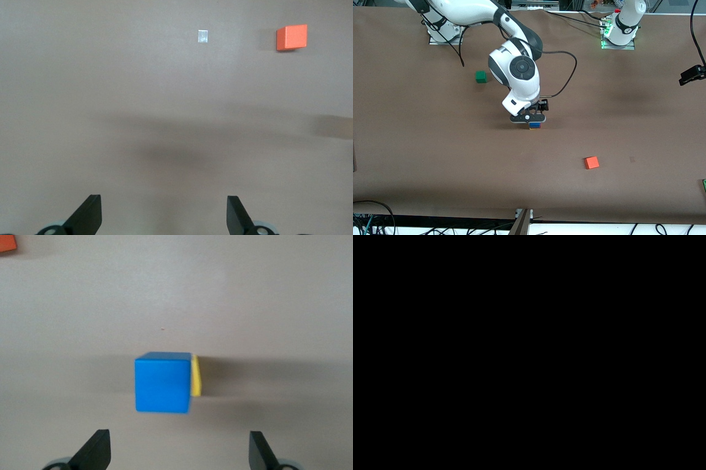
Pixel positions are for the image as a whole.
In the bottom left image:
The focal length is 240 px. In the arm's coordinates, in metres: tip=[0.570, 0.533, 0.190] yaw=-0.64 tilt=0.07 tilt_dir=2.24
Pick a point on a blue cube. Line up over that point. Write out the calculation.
Blue cube: at (162, 382)
Spot straight below the gripper: (196, 384)
Offset right in the picture ≈ -0.021 m
Offset up in the picture ≈ 0.029 m
Picture right, in the arm's axes = (cos(yaw), sin(yaw)) = (cos(-0.64), sin(-0.64)) = (0.802, -0.597)
Picture up, in the arm's axes = (-sin(yaw), cos(yaw)) = (0.597, 0.802)
Move = offset right × picture right + offset up × picture up = -0.021 × (0.802, -0.597) + 0.029 × (0.597, 0.802) = (0.000, 0.036) m
Target = tip + move = (0.570, 0.533) + (0.000, 0.036) = (0.570, 0.569) m
Length of the move = √(0.000² + 0.036²) = 0.036 m
Lined up before moving (within 0.02 m)? 0.036 ≥ 0.02, so no
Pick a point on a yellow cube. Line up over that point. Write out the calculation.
Yellow cube: at (196, 376)
Spot straight below the gripper: (196, 384)
Offset right in the picture ≈ -0.001 m
Offset up in the picture ≈ 0.010 m
Picture right, in the arm's axes = (cos(yaw), sin(yaw)) = (cos(-0.64), sin(-0.64)) = (0.802, -0.597)
Picture up, in the arm's axes = (-sin(yaw), cos(yaw)) = (0.597, 0.802)
Move = offset right × picture right + offset up × picture up = -0.001 × (0.802, -0.597) + 0.010 × (0.597, 0.802) = (0.005, 0.009) m
Target = tip + move = (0.570, 0.533) + (0.005, 0.009) = (0.575, 0.542) m
Length of the move = √(0.005² + 0.009²) = 0.010 m
Lined up before moving (within 0.02 m)? 0.010 < 0.02, so yes
